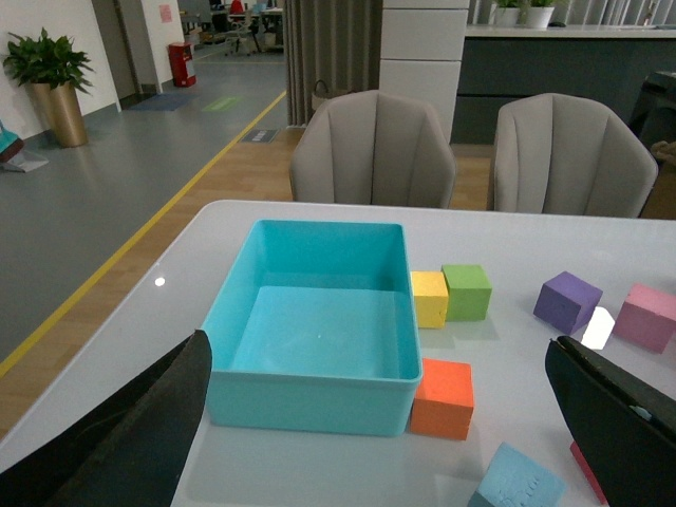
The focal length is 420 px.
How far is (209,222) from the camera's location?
0.904 m

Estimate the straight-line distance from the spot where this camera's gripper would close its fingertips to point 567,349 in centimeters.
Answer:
4.3

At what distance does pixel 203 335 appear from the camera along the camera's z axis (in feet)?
0.315

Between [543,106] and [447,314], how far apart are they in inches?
27.88

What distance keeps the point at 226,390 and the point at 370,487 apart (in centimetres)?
17.0

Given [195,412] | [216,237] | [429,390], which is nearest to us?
[195,412]

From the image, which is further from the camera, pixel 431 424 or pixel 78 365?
pixel 78 365

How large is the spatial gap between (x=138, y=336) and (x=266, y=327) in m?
0.181

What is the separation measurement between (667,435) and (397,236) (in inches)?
23.05

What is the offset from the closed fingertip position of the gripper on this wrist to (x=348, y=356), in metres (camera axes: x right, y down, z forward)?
(0.005, 0.105, 0.448)

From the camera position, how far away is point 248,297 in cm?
60.9

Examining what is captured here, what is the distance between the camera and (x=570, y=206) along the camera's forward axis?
3.532ft

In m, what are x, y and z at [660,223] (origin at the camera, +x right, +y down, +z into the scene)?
(0.699, -0.078, 0.902)

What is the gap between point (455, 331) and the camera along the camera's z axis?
0.596m

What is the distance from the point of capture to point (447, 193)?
1.028m

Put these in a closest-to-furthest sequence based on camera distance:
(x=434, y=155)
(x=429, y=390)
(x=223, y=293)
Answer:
(x=429, y=390) < (x=223, y=293) < (x=434, y=155)

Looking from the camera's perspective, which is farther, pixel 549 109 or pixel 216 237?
pixel 549 109

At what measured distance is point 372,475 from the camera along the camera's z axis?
0.420 meters

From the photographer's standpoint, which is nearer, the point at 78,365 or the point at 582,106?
the point at 78,365

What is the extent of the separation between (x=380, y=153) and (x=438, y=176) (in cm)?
15.5

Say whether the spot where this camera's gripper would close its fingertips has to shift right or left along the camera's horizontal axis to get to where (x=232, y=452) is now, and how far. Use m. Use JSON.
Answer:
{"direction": "left", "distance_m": 0.119}

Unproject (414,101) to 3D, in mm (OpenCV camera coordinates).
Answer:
(185, -376, 1004)

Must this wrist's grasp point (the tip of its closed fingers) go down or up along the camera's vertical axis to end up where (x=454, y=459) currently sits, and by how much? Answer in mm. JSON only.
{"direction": "down", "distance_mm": 186}

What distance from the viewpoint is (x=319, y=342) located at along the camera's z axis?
572 mm

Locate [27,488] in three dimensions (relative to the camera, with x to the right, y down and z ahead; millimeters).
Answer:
(-42, 31, 57)

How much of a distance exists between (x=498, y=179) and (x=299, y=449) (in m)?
0.834

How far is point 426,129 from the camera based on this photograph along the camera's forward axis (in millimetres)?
1001
